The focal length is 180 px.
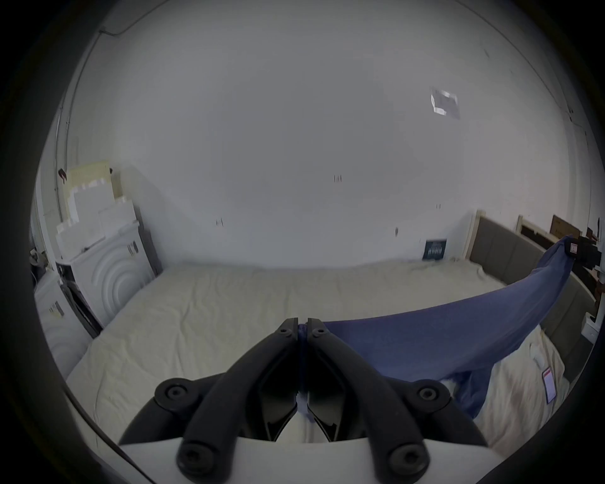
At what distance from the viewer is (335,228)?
90.7cm

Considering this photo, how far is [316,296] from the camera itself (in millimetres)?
722

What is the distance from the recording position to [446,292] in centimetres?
62.2

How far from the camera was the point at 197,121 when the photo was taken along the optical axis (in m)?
0.697

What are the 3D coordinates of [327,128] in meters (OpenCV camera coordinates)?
(0.113, -0.530, 0.715)

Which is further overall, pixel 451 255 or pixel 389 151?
pixel 451 255

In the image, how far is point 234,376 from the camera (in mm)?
53

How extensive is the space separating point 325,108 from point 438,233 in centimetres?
94.8

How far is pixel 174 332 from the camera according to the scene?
0.505 metres

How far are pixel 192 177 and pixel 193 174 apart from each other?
0.022 meters

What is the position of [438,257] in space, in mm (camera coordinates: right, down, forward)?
(879, 96, 943)

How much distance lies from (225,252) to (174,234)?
393 mm

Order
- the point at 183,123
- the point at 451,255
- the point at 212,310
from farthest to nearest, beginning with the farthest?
the point at 451,255
the point at 183,123
the point at 212,310

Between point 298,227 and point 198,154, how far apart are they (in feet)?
2.224

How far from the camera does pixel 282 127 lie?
72.2 centimetres

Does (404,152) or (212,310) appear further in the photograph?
(404,152)

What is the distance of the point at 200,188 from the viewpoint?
84.9 centimetres

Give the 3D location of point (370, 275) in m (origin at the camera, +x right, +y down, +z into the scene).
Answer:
(0.334, 0.165, 0.833)

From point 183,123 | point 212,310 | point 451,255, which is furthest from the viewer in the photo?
point 451,255

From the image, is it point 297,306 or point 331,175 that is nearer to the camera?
point 297,306

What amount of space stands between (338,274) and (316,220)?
291mm

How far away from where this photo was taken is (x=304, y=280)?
2.756 feet

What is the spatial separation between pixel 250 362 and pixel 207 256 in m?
1.113
